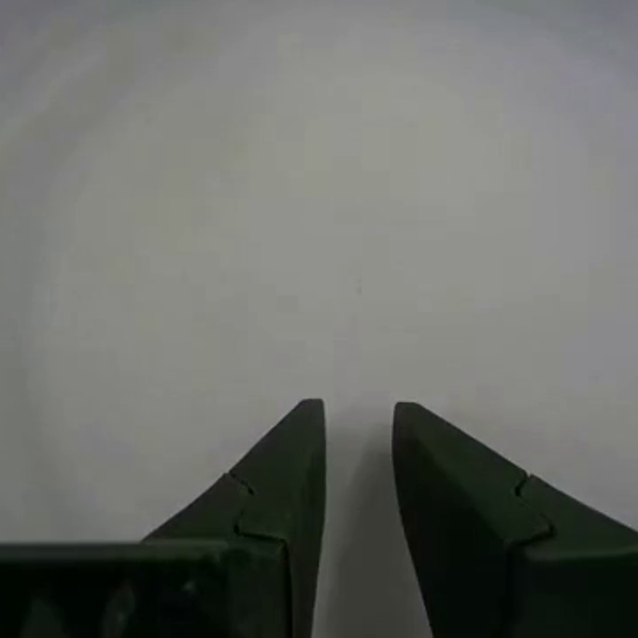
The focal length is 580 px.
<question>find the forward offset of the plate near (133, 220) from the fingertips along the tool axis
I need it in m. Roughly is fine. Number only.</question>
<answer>0.04</answer>
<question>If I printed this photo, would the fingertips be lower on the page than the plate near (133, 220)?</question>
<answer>yes</answer>
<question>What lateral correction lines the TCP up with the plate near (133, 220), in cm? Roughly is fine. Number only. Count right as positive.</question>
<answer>-5</answer>
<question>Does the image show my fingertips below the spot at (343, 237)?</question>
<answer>yes</answer>
